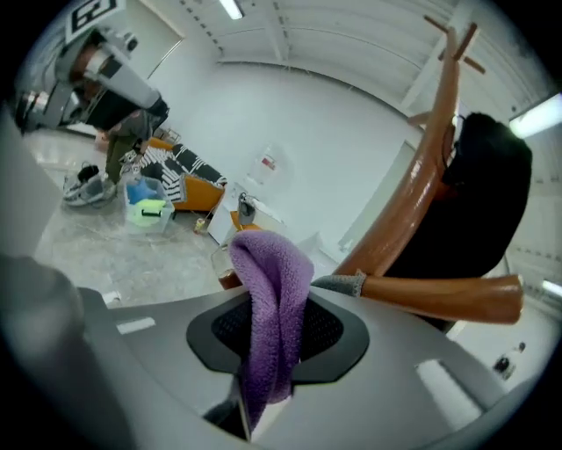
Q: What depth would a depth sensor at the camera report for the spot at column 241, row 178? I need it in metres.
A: 1.39
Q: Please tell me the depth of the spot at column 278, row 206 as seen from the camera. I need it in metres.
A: 1.53
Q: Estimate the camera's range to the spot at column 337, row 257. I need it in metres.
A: 0.93
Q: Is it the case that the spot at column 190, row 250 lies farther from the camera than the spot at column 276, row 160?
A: no
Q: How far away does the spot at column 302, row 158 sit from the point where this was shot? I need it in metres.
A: 1.44
